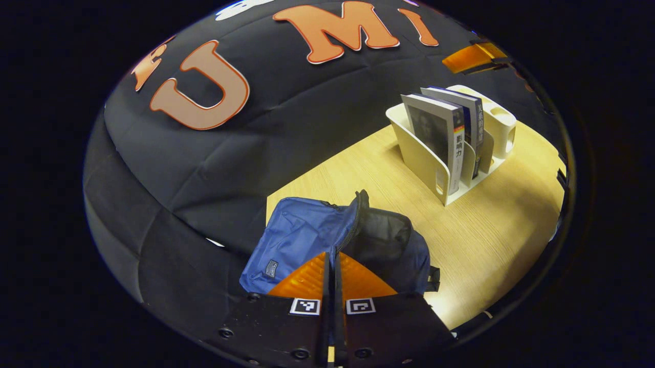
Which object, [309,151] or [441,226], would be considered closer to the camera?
[441,226]

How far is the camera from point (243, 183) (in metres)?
0.628

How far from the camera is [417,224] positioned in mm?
351

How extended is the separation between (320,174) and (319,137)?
6.87 inches

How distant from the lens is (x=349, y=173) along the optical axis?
1.978 ft

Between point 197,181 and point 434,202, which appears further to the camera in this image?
point 197,181

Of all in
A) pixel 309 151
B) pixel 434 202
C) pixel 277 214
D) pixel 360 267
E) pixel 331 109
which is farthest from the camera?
pixel 309 151

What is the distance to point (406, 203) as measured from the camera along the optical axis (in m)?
0.412

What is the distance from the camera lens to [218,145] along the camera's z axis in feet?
1.529

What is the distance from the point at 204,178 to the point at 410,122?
72.8 centimetres

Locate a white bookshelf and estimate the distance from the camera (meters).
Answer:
(422, 159), 0.343 meters

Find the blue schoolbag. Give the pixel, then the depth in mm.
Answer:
(302, 237), 365 mm

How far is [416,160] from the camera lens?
1.280ft

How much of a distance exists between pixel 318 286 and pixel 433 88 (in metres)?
0.469

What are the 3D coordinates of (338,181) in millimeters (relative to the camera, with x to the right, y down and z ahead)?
(43, -23, 601)

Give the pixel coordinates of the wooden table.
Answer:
(491,240)

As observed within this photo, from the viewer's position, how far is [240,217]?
0.697 meters

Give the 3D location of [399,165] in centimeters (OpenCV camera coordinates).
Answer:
(24.8, -8.2, 51.1)

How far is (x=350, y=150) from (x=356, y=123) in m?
0.132

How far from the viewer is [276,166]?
0.637 metres
